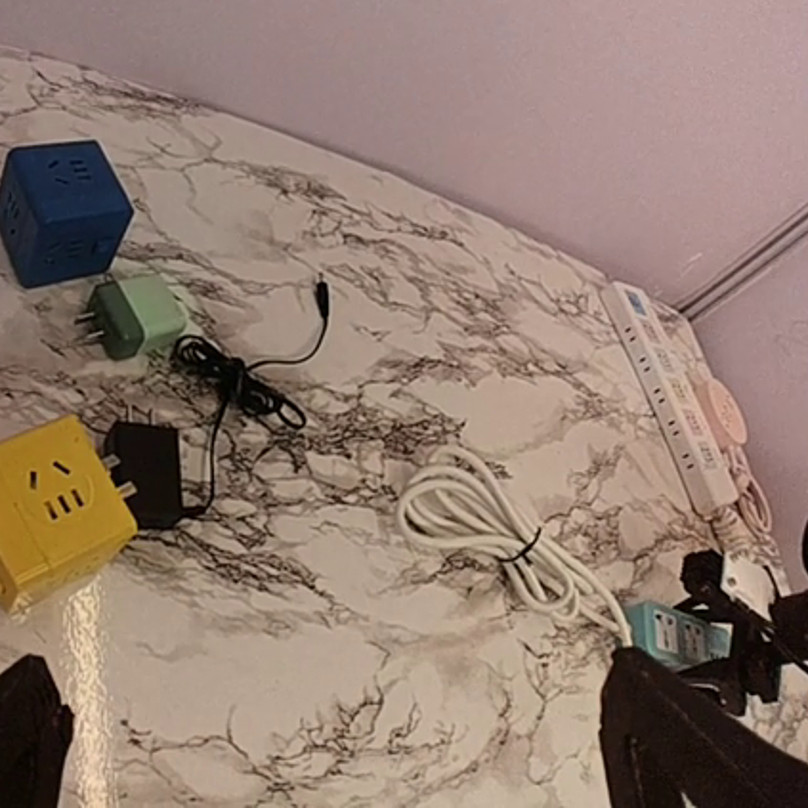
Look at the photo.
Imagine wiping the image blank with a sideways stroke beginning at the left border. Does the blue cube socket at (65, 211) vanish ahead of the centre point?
Yes
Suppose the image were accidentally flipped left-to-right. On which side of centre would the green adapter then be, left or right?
Right
